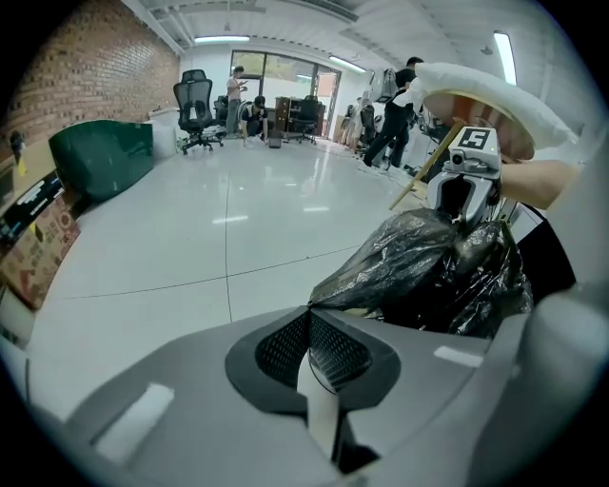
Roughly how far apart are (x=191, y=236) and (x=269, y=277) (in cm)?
38.3

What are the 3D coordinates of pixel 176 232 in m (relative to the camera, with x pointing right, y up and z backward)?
(-0.559, 0.026, -0.500)

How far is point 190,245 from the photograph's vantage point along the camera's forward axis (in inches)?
18.39

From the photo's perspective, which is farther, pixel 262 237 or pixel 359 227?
pixel 359 227

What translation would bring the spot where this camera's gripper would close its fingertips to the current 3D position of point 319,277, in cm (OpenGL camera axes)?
(3.5, -7.3, -35.2)

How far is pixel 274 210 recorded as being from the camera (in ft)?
2.33

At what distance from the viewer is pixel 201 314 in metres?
0.31

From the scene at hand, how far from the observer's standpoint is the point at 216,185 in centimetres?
86.2

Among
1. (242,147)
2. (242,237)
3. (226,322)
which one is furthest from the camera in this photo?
(242,147)

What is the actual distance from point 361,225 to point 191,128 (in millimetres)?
2377

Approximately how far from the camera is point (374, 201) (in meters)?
1.02

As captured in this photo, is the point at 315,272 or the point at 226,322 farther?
the point at 315,272

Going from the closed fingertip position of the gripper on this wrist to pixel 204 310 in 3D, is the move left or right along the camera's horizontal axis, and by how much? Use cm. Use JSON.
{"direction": "left", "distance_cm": 28.3}

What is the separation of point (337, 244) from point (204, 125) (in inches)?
90.28

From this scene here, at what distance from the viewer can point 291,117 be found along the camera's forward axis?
306.8cm

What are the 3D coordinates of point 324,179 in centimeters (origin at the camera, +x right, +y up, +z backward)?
(16.4, 51.5, -119.0)

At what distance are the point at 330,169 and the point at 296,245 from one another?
1.23 m

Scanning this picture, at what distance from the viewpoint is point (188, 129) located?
133.3 centimetres

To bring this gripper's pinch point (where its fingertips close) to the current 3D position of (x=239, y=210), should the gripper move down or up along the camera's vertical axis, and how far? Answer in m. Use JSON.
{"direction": "up", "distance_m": 0.192}

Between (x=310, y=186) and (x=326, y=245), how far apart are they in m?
0.59

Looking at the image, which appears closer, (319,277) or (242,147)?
(319,277)

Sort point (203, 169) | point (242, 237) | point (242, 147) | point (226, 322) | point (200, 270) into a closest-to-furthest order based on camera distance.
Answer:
point (226, 322) → point (200, 270) → point (242, 237) → point (203, 169) → point (242, 147)

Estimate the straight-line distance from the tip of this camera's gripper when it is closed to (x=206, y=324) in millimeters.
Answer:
362

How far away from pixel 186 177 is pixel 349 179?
145.6 centimetres

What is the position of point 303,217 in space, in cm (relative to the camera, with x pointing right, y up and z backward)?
(-1.4, 10.6, -70.5)

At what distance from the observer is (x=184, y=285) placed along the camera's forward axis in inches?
13.88

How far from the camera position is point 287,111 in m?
2.85
